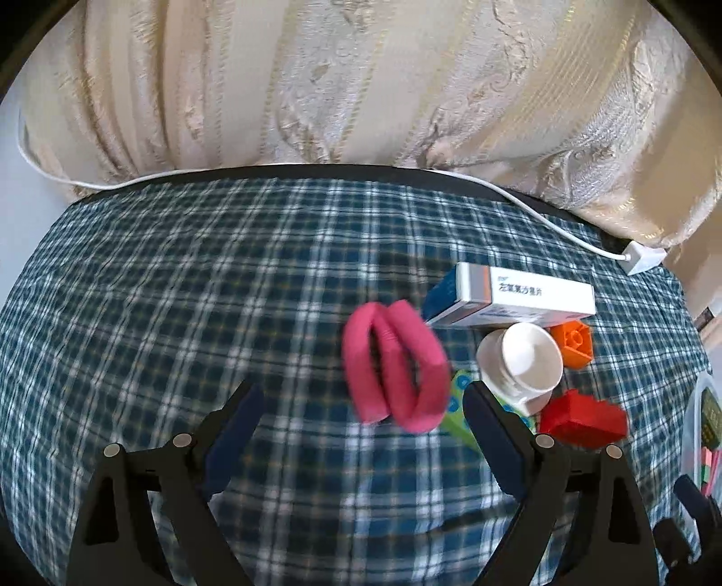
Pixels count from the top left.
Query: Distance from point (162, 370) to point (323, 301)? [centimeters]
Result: 12.2 cm
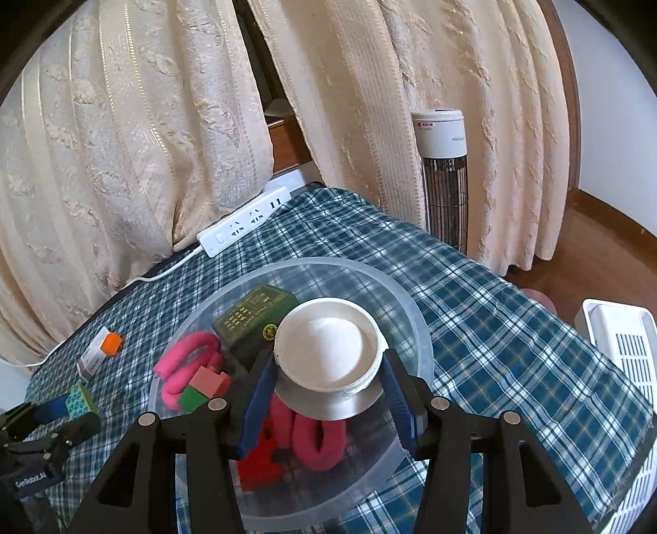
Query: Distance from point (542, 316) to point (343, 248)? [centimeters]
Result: 22.5 cm
